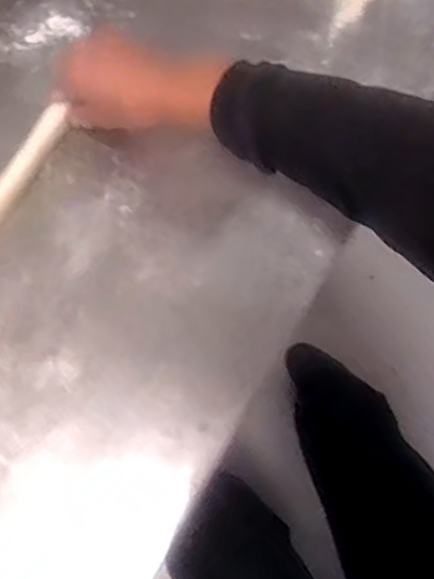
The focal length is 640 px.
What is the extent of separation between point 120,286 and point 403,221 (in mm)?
242

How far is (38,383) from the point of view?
516 millimetres

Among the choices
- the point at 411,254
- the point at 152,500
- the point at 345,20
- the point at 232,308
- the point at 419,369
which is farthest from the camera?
the point at 419,369

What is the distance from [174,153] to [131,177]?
0.049m

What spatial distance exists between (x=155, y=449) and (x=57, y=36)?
0.427 meters

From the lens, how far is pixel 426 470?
30.87 inches

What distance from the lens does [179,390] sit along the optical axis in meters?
0.523

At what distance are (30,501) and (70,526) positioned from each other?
35 millimetres

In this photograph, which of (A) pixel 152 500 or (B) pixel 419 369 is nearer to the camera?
(A) pixel 152 500

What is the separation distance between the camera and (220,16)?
0.667m

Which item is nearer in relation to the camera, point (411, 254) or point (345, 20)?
point (411, 254)

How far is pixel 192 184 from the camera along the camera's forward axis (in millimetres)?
589

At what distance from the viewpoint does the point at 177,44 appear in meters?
0.658

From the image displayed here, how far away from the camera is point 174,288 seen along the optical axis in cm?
55.3

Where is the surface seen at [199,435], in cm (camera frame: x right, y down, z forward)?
(-1.5, 11.2, 51.2)

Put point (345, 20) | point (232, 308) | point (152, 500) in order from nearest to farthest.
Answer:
point (152, 500) < point (232, 308) < point (345, 20)

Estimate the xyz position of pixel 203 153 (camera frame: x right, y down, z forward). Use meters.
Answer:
(-0.013, -0.131, 0.603)

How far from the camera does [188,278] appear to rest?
0.556m

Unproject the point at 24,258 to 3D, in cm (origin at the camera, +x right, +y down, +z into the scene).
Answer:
(-16.8, -2.7, 54.7)

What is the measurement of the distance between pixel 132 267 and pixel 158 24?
0.289m

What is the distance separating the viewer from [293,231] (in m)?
0.576

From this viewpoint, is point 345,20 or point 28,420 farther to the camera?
point 345,20

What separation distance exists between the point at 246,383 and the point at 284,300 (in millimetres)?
78
